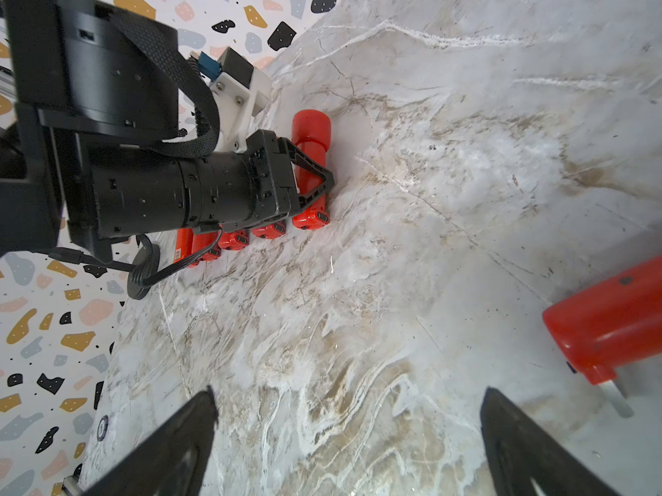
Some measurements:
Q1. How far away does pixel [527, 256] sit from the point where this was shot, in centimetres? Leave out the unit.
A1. 18.1

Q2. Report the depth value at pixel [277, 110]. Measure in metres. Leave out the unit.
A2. 0.457

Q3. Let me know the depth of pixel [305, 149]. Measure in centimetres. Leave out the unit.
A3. 31.6

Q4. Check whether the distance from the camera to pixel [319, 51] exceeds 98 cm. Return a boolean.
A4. False

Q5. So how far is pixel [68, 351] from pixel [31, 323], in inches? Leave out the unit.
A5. 3.4

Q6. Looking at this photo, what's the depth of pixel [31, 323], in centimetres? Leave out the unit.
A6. 61.5

